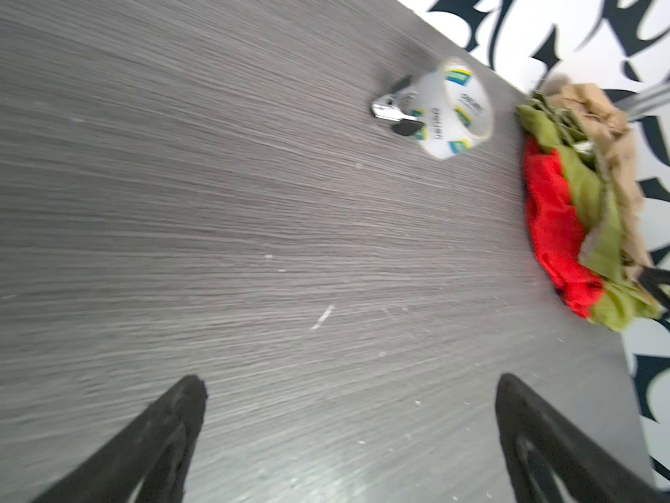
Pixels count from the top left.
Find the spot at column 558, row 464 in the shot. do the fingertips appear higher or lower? The fingertips are higher in the shot.
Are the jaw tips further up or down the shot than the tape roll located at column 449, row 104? In the shot, the jaw tips appear further down.
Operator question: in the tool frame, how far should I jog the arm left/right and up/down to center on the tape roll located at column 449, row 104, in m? Move the gripper 0.109 m right and 0.055 m up.
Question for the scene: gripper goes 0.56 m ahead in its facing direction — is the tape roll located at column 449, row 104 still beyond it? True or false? False.
